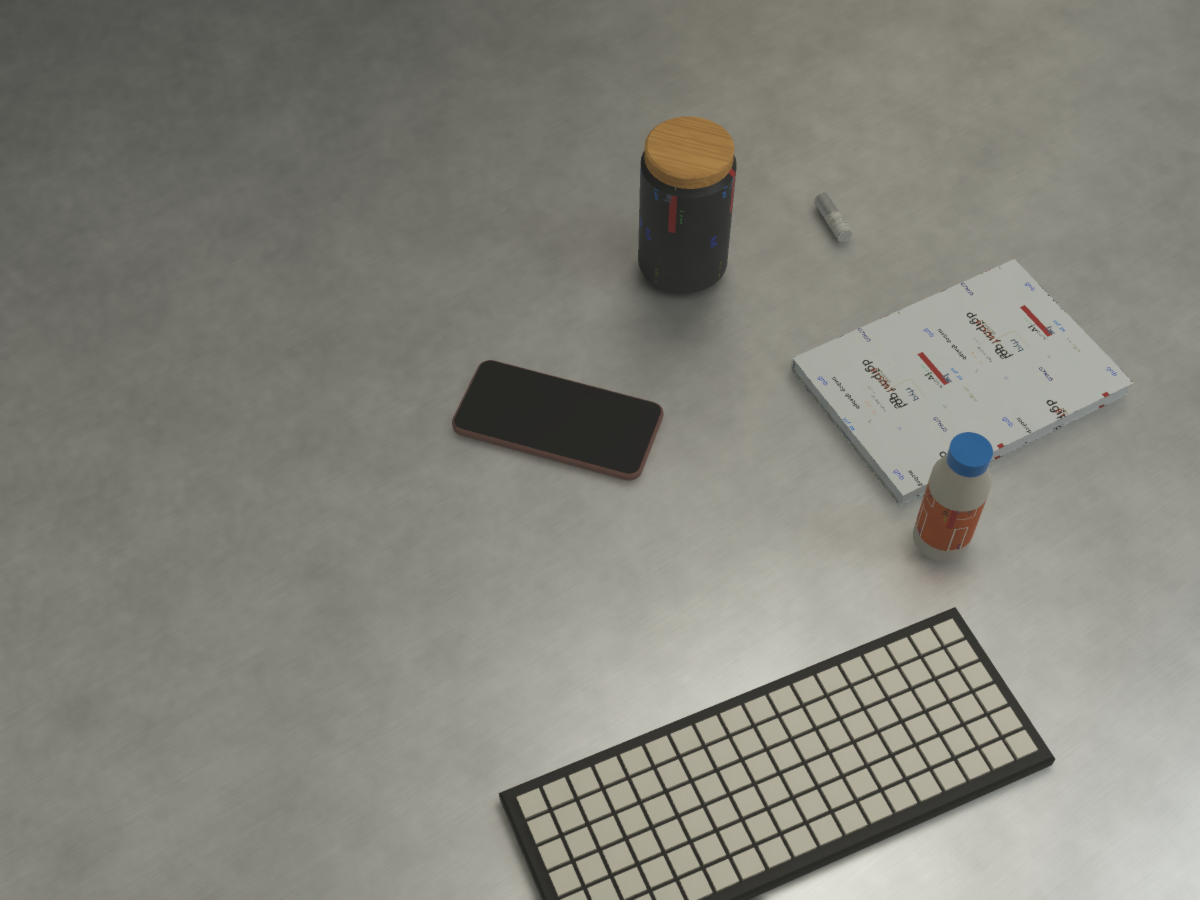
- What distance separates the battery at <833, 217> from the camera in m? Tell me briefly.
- About 1.309 meters from the camera.
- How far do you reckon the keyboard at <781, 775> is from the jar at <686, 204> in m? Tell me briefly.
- 0.456 meters or so.
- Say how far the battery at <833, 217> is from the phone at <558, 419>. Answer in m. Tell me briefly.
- Around 0.324 meters.
